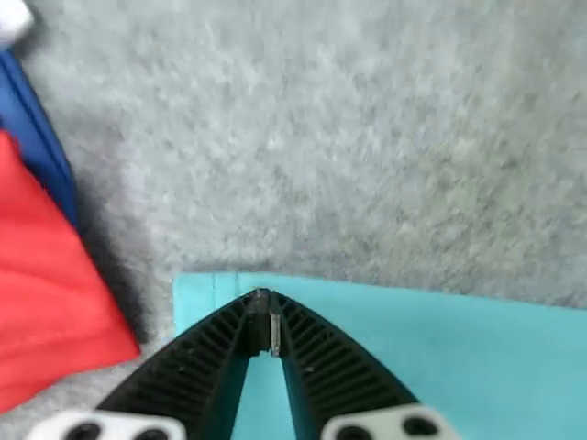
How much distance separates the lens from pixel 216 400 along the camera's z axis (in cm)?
8.4

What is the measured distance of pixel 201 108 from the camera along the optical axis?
12.2 centimetres

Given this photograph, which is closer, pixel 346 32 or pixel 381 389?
pixel 381 389

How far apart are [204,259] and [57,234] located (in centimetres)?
4.1

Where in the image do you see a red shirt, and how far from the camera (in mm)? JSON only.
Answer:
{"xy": [46, 276], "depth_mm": 111}

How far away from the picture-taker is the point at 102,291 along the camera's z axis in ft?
0.372

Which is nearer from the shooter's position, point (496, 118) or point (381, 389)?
point (381, 389)

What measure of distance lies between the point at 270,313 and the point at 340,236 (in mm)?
32

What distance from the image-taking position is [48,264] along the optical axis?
109 mm

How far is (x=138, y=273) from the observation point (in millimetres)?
131

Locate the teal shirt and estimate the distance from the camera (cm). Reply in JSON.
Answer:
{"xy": [440, 358], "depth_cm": 13.3}

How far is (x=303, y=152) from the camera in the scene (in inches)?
4.88

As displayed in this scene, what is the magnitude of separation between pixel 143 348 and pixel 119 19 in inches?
3.91

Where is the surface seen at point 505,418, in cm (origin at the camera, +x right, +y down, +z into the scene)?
(7.3, 6.6, 13.7)

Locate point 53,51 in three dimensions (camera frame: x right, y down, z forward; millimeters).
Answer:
(-66, -47, 120)

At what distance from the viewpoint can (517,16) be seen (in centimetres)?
11.7

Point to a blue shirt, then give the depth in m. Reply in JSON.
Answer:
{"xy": [41, 148], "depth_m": 0.119}

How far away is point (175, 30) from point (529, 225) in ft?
0.389

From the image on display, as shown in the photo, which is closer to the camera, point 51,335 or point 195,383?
point 195,383

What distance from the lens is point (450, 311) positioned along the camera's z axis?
12.9cm
